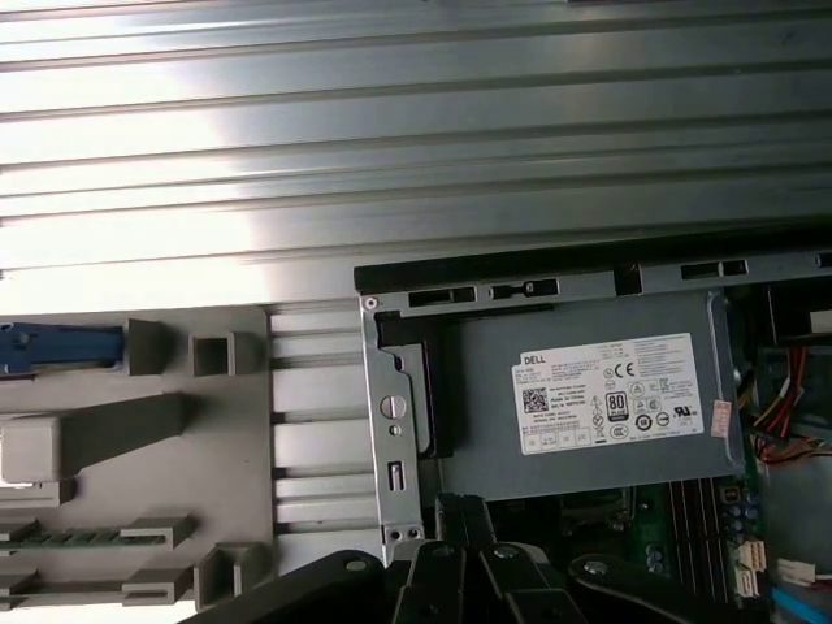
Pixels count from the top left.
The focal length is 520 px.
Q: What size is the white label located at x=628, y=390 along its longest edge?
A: 7.7 cm
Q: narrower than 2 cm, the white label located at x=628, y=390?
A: no
